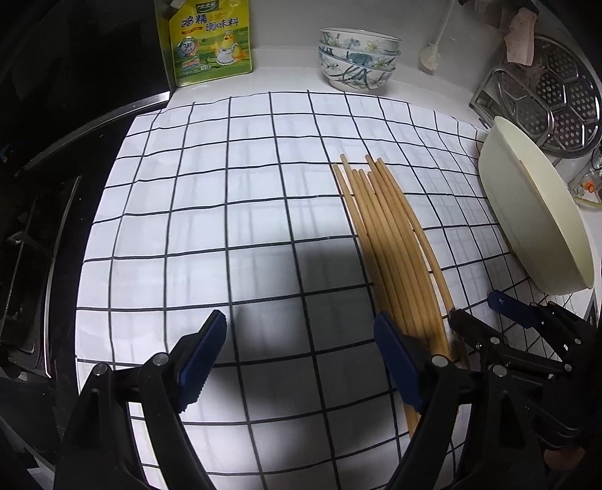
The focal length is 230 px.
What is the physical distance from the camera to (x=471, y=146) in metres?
0.27

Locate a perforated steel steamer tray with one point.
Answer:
[557,98]

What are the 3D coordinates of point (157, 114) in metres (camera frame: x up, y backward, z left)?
(0.170, -0.206, 0.176)

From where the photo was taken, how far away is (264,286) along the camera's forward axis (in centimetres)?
15.0

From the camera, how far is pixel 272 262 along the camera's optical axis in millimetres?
158

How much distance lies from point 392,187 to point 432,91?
0.41 metres

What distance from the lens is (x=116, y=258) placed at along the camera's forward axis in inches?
5.40

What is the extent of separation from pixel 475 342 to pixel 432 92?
1.711ft

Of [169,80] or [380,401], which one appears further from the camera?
[169,80]

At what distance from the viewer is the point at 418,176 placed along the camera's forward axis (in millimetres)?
215

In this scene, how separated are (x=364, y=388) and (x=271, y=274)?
99 mm

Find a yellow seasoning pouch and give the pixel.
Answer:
[209,42]

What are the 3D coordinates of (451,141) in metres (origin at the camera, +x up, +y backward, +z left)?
(0.167, -0.262, -0.227)

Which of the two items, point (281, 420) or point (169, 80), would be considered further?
point (169, 80)

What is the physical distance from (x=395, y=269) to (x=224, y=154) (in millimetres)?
181

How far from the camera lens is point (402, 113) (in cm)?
25.1

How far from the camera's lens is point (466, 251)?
0.600 feet

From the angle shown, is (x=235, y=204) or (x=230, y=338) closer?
(x=230, y=338)

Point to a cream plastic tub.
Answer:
(538, 215)

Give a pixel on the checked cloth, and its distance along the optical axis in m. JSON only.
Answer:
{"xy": [226, 189], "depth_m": 0.179}

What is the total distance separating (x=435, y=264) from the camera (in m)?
0.17
